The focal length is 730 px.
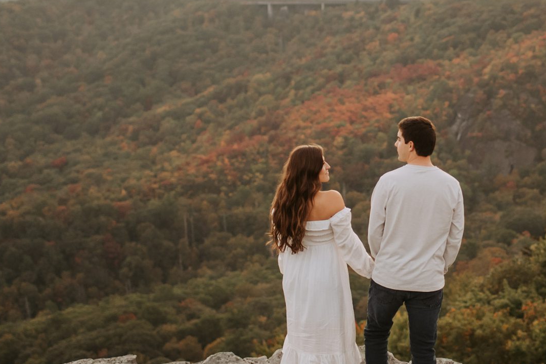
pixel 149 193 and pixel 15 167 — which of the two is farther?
pixel 15 167

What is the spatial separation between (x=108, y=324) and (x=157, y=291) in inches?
264

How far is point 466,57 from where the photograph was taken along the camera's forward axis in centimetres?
6585

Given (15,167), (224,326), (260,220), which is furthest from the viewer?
(15,167)

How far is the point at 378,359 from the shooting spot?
19.5 feet

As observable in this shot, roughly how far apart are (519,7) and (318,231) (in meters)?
71.9

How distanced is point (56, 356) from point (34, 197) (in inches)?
1066

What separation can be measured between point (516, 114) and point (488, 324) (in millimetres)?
44745

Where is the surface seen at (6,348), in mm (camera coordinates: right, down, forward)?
(-14633, 9267, 43642)

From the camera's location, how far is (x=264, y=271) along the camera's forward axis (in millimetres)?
50467

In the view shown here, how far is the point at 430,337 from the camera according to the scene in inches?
228

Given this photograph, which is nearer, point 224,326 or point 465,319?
point 465,319

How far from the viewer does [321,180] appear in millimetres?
5816

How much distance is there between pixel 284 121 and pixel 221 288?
25.9 m

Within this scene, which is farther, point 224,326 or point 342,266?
point 224,326

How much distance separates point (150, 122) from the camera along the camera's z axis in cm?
8081

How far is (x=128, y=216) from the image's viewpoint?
58829 millimetres

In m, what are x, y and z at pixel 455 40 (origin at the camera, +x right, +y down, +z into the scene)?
(17.93, -14.01, 69.56)

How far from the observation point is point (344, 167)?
2214 inches

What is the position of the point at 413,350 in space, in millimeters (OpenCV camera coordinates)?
(1177, 1413, 6010)

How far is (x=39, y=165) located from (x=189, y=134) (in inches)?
597

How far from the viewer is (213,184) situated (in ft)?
206

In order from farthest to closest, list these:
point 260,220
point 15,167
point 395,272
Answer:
point 15,167 → point 260,220 → point 395,272
